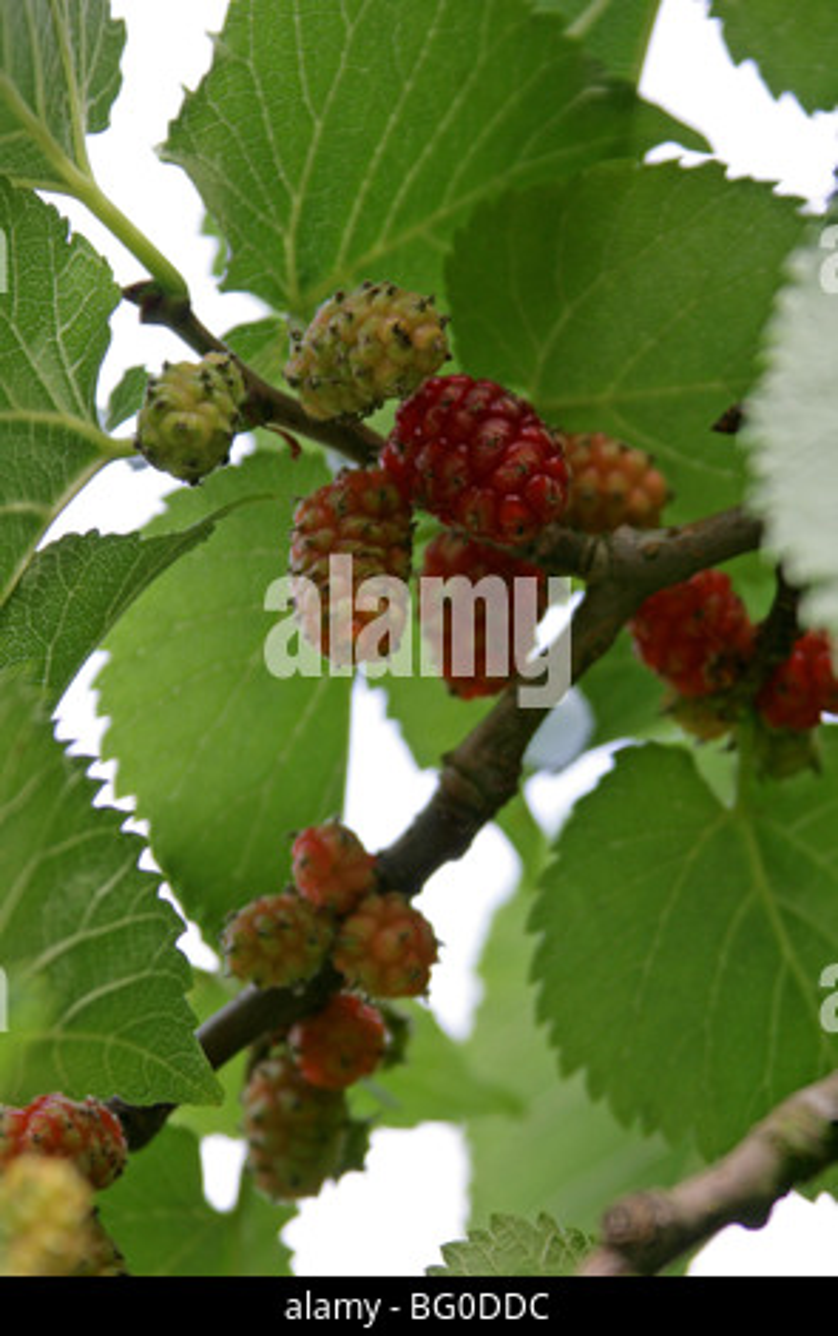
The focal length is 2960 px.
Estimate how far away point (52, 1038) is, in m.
0.31
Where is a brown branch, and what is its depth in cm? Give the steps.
Pixel: (495, 749)
Edges: (137, 1146), (734, 510)
Span in the image = √((734 − 137)² + (1146 − 510)²) = 872 px
Actual span ≈ 10.5 cm
Depth = focal length × actual span / span in the image = 2960 × 10.5 / 872 = 35.6 cm
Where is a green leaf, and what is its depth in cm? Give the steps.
Pixel: (222, 697)
Edges: (211, 936), (228, 470)
Span in the image = √((228 − 211)² + (936 − 470)²) = 466 px
Actual span ≈ 6.3 cm
Depth = focal length × actual span / span in the image = 2960 × 6.3 / 466 = 40.0 cm
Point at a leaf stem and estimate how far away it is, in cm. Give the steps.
Pixel: (129, 237)
Edges: (75, 174), (186, 297)
Span in the image = √((186 − 75)² + (297 − 174)²) = 166 px
Actual span ≈ 2.0 cm
Depth = focal length × actual span / span in the image = 2960 × 2.0 / 166 = 35.7 cm
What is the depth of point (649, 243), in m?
0.36
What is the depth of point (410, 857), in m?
0.37
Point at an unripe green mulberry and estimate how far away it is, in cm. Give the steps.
Pixel: (365, 351)
Edges: (291, 385), (444, 316)
Span in the image = √((444 − 291)² + (385 − 316)²) = 168 px
Actual span ≈ 1.9 cm
Depth = focal length × actual span / span in the image = 2960 × 1.9 / 168 = 33.5 cm
